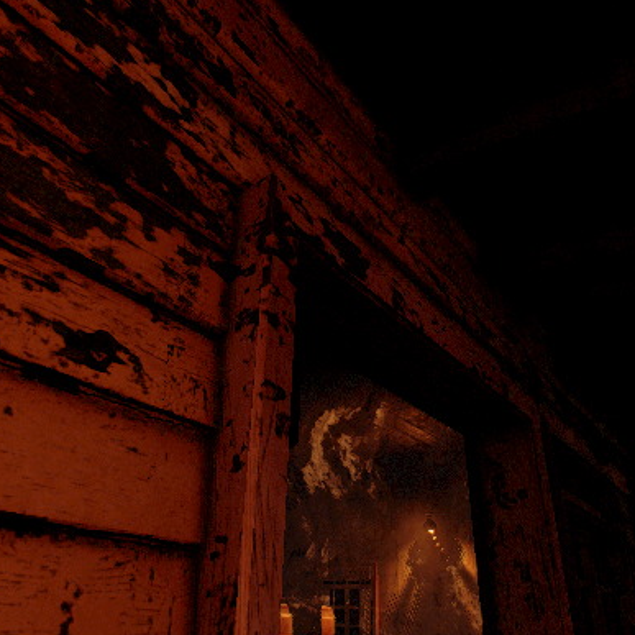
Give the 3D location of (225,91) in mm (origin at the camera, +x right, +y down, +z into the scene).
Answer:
(-238, -565, 1391)

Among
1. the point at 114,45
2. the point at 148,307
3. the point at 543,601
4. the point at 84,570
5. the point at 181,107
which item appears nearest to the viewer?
the point at 84,570

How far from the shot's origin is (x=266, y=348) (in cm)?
102

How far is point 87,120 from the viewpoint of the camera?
1.00 metres

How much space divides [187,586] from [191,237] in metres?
0.70

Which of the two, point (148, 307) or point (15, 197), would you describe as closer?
point (15, 197)

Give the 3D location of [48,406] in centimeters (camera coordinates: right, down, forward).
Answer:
(-41, 14, 77)

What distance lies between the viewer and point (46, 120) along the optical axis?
92cm

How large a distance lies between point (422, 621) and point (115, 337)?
10018mm

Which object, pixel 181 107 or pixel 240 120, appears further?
pixel 240 120

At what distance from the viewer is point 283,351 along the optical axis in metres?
1.06

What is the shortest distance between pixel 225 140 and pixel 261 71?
35 centimetres

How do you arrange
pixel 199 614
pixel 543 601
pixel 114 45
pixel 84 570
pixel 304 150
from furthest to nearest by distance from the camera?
1. pixel 543 601
2. pixel 304 150
3. pixel 114 45
4. pixel 199 614
5. pixel 84 570

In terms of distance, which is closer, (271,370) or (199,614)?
(199,614)

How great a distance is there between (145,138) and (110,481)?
2.32ft

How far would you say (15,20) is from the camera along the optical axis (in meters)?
0.96

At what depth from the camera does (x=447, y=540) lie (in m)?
9.39

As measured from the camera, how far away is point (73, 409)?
0.80m

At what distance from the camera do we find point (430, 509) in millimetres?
9848

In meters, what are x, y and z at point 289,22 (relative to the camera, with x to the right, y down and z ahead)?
(-0.10, -0.96, 1.86)

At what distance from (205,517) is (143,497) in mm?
135

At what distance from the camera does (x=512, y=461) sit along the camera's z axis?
225cm

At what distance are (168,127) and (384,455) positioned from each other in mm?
8194
